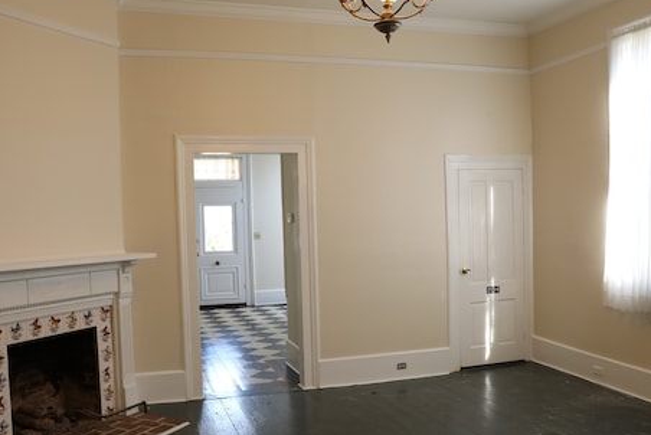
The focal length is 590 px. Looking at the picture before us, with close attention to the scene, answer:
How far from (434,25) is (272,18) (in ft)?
5.15

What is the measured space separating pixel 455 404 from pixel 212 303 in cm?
617

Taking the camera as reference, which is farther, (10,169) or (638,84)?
(638,84)

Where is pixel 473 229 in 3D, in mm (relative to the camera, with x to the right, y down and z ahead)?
(1462, 125, 5912)

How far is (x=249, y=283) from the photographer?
10.4 m

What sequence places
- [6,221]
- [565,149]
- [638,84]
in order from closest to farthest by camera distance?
[6,221] → [638,84] → [565,149]

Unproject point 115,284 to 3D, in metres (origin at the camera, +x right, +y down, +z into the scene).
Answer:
(-1.63, 0.52, 4.55)

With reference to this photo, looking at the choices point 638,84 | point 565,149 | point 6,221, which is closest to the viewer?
point 6,221

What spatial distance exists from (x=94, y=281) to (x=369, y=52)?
3151 mm

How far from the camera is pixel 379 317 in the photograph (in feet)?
18.2

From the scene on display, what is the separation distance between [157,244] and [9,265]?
1.43 metres

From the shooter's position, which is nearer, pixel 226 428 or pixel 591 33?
pixel 226 428

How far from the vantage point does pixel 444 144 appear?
581cm

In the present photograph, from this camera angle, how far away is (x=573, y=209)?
18.2 ft

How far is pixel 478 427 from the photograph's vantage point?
427 cm

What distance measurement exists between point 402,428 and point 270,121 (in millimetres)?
2781

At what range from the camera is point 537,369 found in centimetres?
579

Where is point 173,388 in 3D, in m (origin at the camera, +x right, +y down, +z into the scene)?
(-1.29, 1.45, 4.95)

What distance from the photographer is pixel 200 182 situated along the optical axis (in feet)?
33.4

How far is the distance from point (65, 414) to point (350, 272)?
2648 millimetres

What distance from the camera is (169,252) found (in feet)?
16.3

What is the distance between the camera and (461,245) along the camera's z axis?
5.87 meters

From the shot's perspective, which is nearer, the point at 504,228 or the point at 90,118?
the point at 90,118
